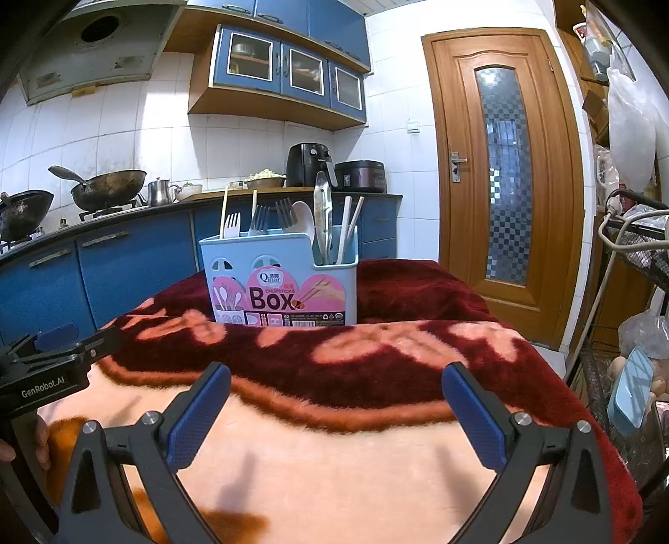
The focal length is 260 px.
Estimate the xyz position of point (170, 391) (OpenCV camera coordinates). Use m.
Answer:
(-0.139, 0.085, 0.171)

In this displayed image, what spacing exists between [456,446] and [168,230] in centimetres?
79.5

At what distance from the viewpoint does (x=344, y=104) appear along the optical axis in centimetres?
128.3

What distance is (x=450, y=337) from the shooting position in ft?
0.768

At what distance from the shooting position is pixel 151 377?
0.185 m

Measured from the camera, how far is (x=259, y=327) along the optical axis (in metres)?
0.284

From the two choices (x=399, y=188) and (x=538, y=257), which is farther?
(x=399, y=188)

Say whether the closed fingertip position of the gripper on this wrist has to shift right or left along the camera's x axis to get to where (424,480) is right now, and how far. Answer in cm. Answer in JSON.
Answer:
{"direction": "right", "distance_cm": 4.5}

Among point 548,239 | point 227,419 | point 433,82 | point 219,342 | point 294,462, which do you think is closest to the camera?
point 294,462

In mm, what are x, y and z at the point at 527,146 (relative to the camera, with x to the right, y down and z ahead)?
(1017, -759, 906)

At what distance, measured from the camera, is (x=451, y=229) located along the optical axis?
1.359m

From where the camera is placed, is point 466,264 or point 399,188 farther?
point 399,188

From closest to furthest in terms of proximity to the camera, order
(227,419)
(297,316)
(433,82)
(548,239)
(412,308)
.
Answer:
(227,419) → (297,316) → (412,308) → (548,239) → (433,82)

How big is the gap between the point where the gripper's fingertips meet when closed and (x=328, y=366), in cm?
8.4

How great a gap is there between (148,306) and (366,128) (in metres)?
1.693

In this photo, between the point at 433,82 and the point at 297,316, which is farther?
the point at 433,82

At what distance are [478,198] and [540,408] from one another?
1387 millimetres

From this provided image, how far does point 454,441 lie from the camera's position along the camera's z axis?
121mm

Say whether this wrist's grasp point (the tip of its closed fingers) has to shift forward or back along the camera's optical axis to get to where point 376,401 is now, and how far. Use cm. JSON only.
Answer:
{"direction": "forward", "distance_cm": 3.6}

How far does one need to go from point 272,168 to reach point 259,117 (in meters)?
0.343

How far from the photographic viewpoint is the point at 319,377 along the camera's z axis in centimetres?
19.6

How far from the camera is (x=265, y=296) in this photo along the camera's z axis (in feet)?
0.926

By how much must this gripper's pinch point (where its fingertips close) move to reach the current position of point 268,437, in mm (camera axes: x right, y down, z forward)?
(-43, 54, 6)

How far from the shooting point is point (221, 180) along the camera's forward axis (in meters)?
1.163

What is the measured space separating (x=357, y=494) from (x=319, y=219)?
283 millimetres

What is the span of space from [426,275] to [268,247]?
28.6cm

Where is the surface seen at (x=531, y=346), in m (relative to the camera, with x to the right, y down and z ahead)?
(0.200, 0.058, 0.201)
